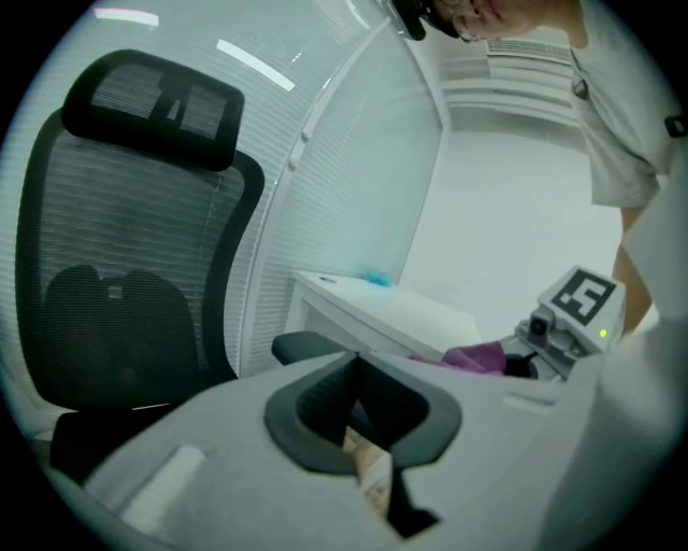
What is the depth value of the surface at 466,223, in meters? 1.158
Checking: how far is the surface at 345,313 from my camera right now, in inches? 16.4
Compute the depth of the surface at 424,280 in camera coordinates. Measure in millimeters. 1260
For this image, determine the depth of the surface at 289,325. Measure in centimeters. 59.5
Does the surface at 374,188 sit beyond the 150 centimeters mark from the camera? No
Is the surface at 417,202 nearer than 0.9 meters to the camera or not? No
